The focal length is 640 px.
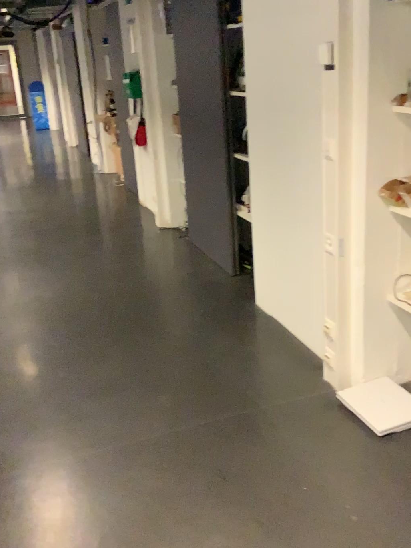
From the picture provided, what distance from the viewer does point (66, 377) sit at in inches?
126

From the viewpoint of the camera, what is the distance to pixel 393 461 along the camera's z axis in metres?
2.41

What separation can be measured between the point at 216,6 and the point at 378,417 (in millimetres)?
2753

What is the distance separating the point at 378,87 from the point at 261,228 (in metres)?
1.27

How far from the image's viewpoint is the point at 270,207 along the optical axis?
345 centimetres

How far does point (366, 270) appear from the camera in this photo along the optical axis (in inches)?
106

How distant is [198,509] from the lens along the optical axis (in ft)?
7.34

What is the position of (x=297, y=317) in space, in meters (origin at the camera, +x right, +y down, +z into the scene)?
(0.50, 0.24, 3.44)

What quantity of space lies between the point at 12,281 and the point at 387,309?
112 inches

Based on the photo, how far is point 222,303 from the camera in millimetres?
4011

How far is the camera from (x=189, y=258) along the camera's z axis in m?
4.86

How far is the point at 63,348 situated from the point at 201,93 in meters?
2.06

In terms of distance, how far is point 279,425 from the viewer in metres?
2.68

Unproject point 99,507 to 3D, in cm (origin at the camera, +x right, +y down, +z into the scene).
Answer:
(-37, 82, 229)

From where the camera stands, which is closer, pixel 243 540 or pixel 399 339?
pixel 243 540

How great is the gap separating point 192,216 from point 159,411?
236cm

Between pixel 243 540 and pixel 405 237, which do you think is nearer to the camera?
pixel 243 540

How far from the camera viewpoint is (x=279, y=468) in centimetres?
242

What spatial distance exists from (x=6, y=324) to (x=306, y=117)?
2175 millimetres

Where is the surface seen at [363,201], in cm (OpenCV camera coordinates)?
(66, -30, 262)
